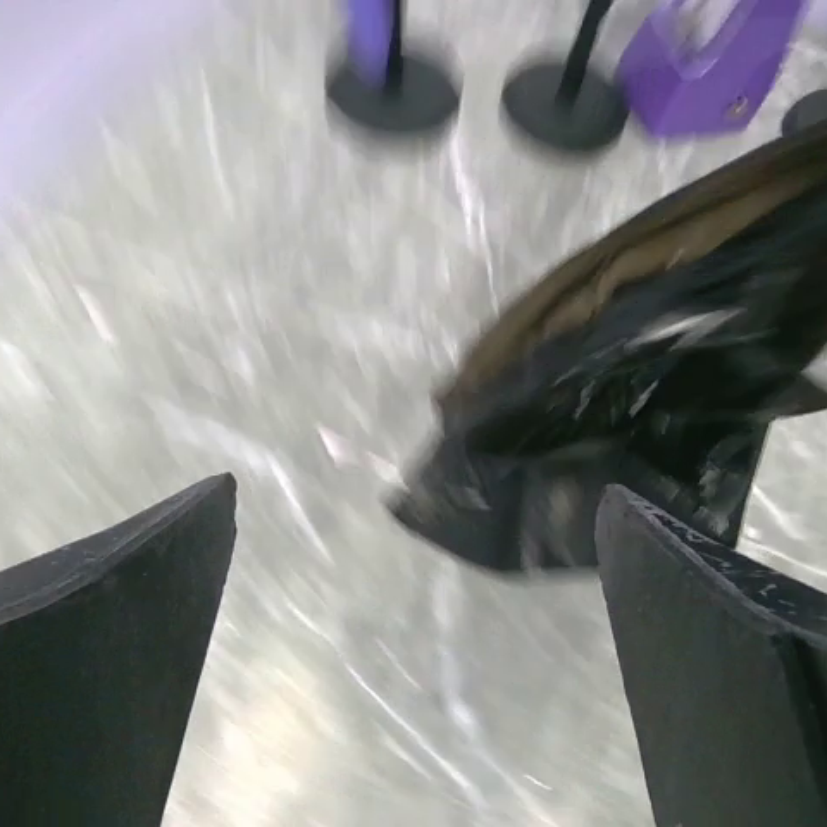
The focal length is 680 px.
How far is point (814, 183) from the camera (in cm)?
21.4
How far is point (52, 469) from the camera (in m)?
0.434
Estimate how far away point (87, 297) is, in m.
0.478
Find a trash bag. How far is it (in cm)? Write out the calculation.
Pixel: (641, 371)
Edge pixels: (619, 227), (822, 409)
Apparent size = √((822 − 619)² + (409 − 227)²) = 273 px
Real size ≈ 10.7 cm
Distance = focal length × real size / apparent size = 680 × 10.7 / 273 = 26.7 cm
